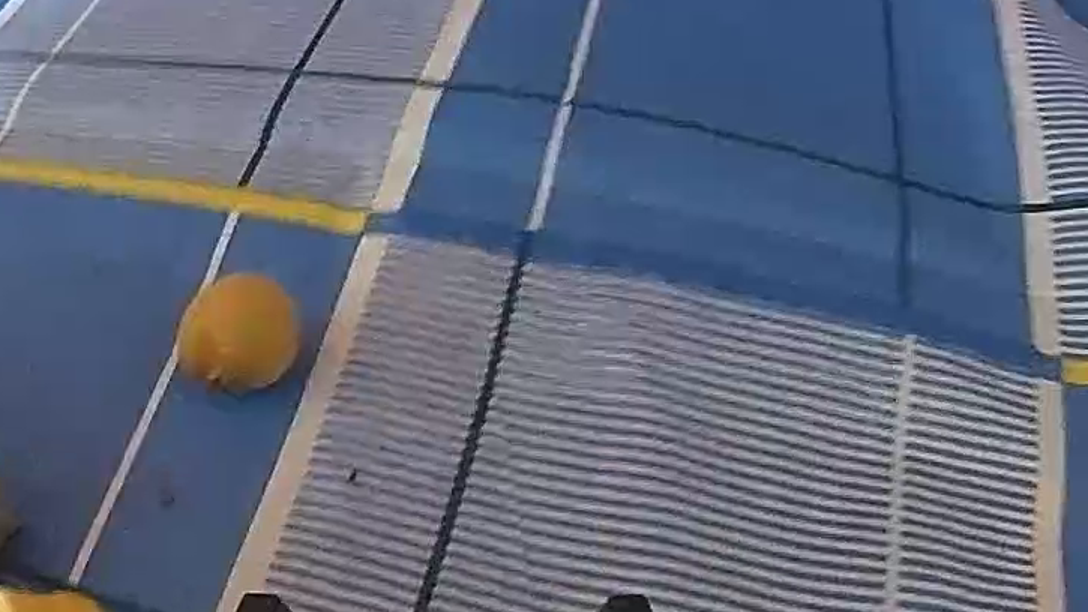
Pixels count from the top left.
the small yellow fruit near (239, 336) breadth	28 mm
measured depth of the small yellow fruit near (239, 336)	197 mm
